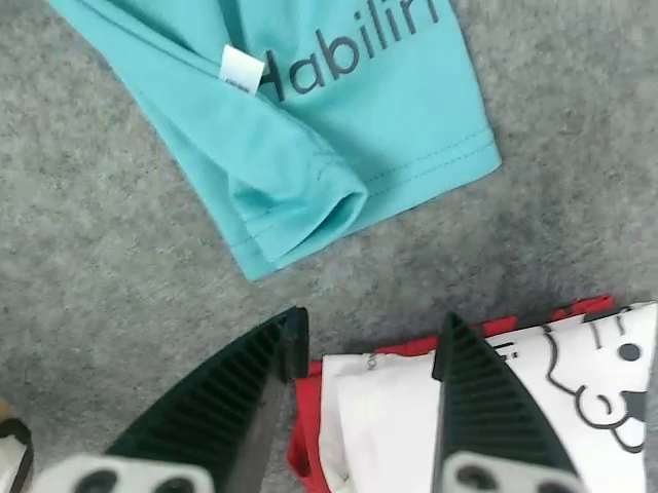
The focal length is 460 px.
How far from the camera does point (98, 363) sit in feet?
0.705

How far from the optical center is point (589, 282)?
0.240 m

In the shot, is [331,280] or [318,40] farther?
[331,280]

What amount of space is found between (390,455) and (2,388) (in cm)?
17.8

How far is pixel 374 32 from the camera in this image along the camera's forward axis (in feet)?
0.602

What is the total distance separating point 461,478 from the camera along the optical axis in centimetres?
7.3

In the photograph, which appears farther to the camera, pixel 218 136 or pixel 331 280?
pixel 331 280

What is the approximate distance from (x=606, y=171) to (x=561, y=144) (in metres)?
0.028

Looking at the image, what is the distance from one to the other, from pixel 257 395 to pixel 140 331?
138 mm

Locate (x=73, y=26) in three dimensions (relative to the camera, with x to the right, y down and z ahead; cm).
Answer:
(-9.5, -8.0, 16.7)

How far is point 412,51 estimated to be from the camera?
18.8cm

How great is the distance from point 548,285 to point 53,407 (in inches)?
9.75

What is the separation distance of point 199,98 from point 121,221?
6.2cm

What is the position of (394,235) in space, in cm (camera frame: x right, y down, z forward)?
(2.6, -0.5, 21.5)

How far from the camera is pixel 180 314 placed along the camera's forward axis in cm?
21.3

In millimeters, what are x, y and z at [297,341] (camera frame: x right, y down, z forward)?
(-11, 24, 119)

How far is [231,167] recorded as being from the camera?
0.187 meters

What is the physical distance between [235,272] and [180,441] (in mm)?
131

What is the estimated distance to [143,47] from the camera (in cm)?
17.0

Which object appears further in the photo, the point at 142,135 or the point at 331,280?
the point at 331,280

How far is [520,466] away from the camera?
0.075 m
